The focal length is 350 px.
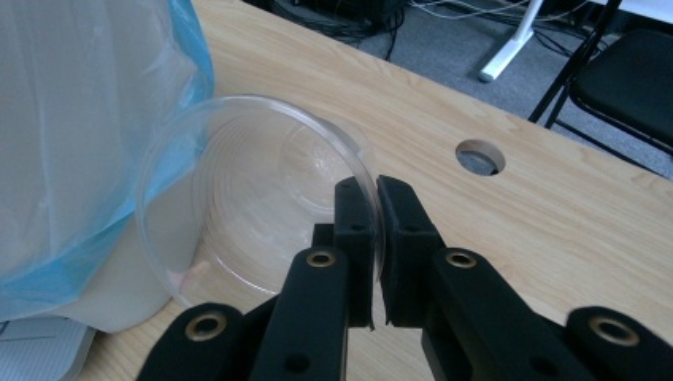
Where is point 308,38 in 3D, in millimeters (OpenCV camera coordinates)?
(-38, -208, 475)

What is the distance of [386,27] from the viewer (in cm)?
165.3

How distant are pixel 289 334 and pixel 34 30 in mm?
120

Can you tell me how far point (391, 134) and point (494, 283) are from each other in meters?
0.312

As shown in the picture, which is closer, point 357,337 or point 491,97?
point 357,337

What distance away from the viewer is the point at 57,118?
11.9cm

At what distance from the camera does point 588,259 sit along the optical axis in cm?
28.1

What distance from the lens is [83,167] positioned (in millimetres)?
134

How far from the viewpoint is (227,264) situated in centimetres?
17.4

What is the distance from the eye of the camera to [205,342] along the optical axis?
0.054 metres

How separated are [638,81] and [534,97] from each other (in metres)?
0.680

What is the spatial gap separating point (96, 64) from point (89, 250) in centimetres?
8.1

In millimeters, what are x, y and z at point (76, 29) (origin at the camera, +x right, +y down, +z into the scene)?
(-88, -55, 117)

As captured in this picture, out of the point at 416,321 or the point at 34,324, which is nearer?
the point at 416,321

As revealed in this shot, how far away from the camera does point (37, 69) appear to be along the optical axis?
108 mm

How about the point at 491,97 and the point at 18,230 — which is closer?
the point at 18,230

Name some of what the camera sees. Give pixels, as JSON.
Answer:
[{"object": "clear plastic cup", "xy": [254, 215]}]

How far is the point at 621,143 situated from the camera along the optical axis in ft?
3.817
